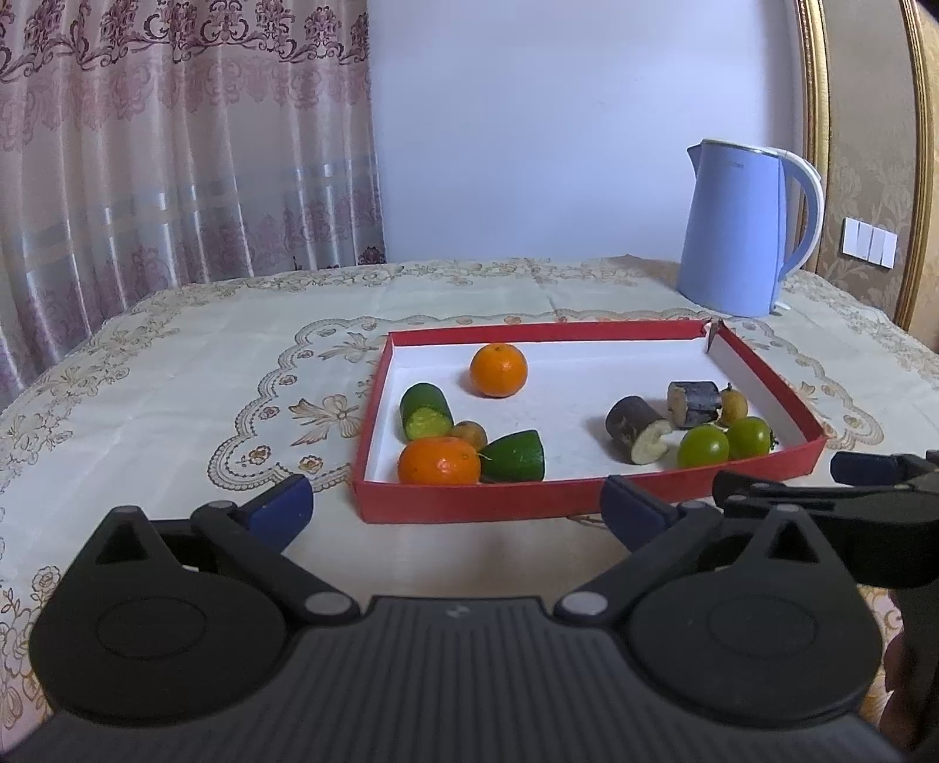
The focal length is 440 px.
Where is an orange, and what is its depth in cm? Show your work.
Location: (500, 367)
Edge pixels: (470, 370), (527, 370)
Size in the image = 527 - 470 = 57 px
Physical size ≈ 4.3 cm
Depth = focal length × physical size / size in the image = 440 × 4.3 / 57 = 33.2 cm
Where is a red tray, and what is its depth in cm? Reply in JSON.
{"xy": [581, 367], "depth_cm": 37.6}
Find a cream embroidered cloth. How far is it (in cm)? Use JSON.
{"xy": [213, 390], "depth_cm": 36.5}
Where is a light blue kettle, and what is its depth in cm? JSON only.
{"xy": [735, 263], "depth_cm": 47.3}
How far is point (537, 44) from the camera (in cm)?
90.8
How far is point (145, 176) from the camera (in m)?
0.66
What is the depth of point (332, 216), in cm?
122.5
